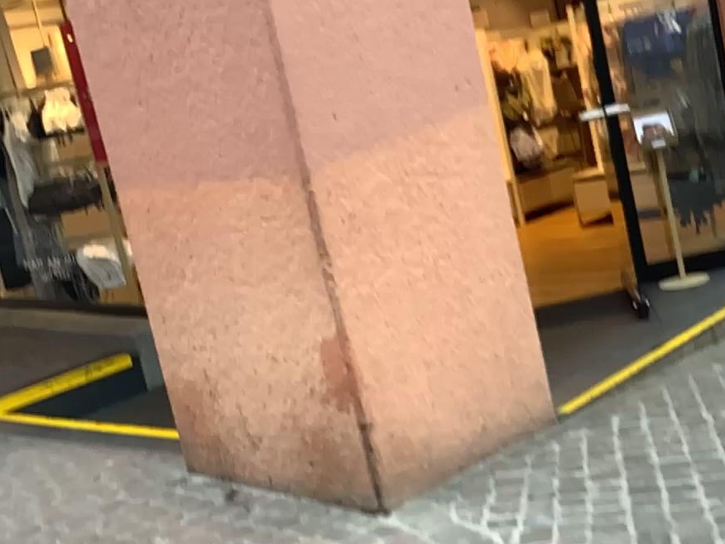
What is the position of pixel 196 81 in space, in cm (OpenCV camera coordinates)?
(-50, -58, 410)

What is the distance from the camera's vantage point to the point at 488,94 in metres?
4.64

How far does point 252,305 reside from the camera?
420 cm

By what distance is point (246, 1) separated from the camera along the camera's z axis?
386cm

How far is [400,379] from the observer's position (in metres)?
4.13

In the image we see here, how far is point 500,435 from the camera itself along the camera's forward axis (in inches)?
176

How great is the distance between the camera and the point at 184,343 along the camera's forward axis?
4547mm

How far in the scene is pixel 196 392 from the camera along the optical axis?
455 cm

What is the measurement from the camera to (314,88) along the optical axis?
156 inches

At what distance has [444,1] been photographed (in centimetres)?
443
